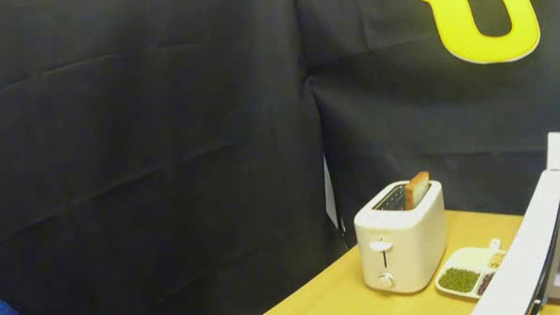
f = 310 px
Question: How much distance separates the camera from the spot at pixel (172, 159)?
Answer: ~0.799 metres.

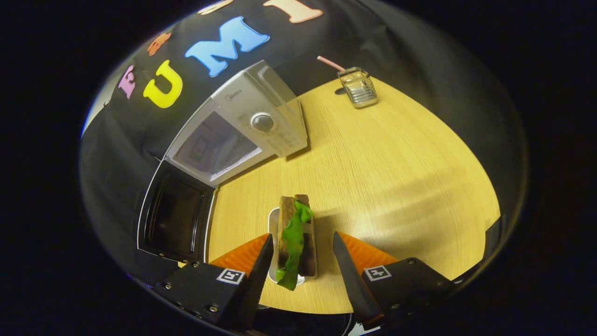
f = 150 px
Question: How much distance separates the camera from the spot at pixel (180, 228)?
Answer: ~0.335 metres.

